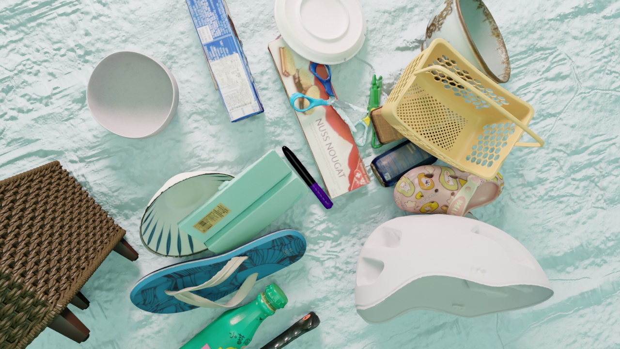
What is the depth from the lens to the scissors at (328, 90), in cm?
70.3
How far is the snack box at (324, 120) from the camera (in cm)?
73.2
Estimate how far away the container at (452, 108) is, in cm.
62.0
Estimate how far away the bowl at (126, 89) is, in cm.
69.9
